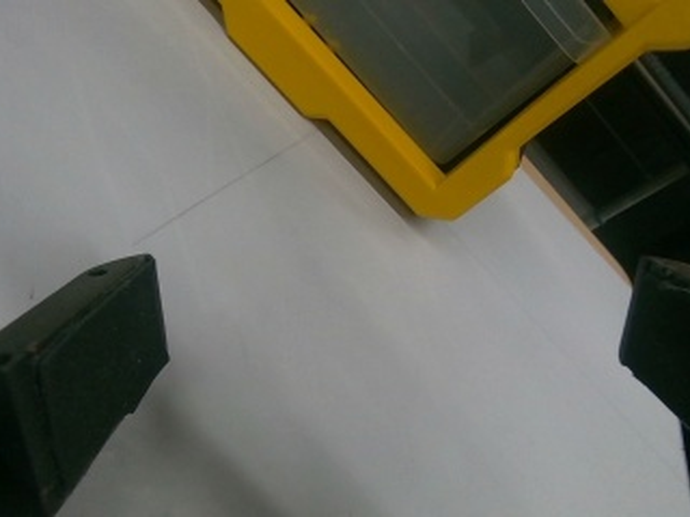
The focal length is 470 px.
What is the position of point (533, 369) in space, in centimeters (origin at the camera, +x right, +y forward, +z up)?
(8.9, 21.9, -5.2)

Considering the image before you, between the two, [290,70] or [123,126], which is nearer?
[123,126]

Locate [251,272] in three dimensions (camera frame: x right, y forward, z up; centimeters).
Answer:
(-3.0, 14.9, -0.4)

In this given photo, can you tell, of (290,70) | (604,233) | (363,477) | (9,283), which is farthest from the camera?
(604,233)

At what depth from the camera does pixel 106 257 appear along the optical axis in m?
0.123

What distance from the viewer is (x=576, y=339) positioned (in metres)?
0.262

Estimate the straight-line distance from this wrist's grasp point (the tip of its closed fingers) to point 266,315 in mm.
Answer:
48

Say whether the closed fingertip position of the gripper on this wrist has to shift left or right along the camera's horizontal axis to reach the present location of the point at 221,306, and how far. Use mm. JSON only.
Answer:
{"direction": "left", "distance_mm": 47}

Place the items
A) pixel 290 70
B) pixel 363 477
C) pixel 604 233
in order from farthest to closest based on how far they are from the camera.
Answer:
1. pixel 604 233
2. pixel 290 70
3. pixel 363 477

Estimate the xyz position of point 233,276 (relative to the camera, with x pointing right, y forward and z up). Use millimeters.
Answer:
(-34, 144, -6)

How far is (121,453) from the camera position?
0.336 ft

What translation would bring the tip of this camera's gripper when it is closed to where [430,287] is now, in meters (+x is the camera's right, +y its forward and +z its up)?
(0.026, 0.091, -0.006)

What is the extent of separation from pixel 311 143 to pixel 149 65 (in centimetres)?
6.8

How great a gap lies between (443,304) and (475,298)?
2.6 centimetres

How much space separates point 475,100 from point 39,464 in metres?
0.176

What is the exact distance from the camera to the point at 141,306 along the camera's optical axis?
0.083m

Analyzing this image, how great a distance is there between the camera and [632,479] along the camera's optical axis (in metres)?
0.223

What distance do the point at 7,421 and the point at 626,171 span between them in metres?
1.589

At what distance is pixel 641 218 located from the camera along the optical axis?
52.36 inches

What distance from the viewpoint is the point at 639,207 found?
132.1 centimetres

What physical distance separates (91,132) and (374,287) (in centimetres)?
10.7

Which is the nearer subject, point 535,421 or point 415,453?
point 415,453

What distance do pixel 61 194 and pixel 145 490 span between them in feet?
0.254

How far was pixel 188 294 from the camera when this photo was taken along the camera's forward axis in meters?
0.132

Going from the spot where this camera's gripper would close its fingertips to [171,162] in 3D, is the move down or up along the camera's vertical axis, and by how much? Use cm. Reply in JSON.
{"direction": "up", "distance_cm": 3.7}

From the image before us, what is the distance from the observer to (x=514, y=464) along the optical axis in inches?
6.99
